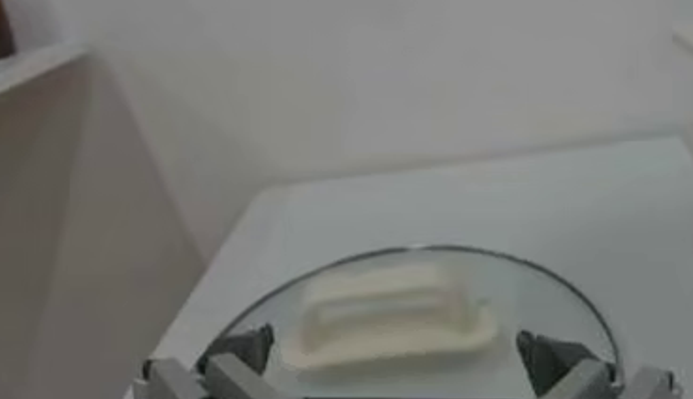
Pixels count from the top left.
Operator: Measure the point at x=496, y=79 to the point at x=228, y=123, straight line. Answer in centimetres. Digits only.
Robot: 30.6
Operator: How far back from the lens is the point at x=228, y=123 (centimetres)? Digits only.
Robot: 72.2
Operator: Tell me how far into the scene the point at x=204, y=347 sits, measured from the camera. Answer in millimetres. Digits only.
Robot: 477
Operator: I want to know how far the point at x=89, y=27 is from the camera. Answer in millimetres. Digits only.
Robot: 704
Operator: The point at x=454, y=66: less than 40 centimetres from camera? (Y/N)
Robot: N
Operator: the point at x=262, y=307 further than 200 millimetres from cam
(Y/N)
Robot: Y
